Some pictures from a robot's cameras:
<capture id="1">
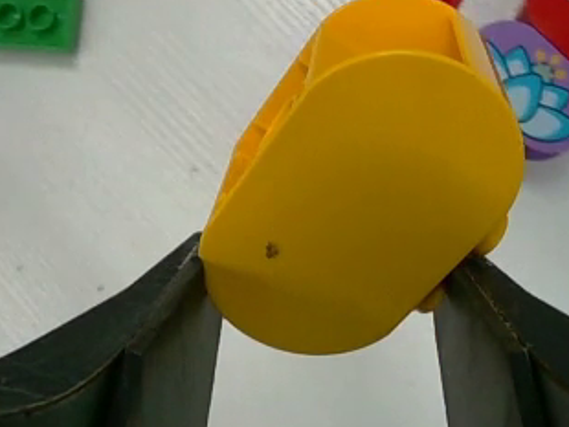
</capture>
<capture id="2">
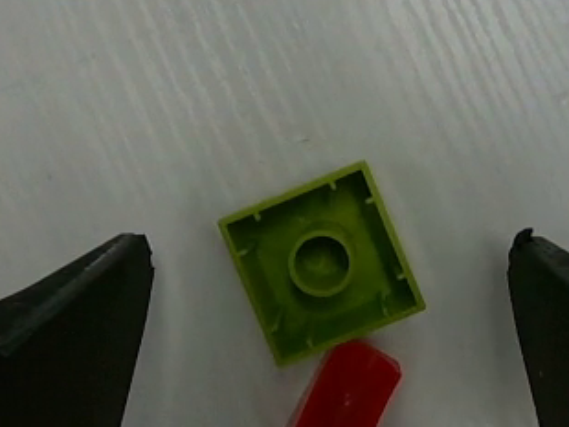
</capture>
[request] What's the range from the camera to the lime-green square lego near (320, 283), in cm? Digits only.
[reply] 14.8
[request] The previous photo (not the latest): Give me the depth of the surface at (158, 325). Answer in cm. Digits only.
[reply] 9.9
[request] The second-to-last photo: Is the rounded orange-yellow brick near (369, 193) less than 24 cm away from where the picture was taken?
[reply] Yep.
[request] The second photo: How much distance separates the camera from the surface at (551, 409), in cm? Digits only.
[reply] 12.1
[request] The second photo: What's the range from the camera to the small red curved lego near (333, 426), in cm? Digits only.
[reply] 15.6
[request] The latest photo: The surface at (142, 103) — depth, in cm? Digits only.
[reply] 16.4
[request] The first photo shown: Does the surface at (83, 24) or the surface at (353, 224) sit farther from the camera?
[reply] surface at (83, 24)
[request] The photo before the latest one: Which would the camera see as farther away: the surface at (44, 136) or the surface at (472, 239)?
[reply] surface at (44, 136)
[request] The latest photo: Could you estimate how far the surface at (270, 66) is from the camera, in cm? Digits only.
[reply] 16.1
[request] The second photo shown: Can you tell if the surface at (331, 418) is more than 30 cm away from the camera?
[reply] Nope.
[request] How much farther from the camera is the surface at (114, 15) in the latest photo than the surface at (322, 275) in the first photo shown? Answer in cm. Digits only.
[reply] 3.8
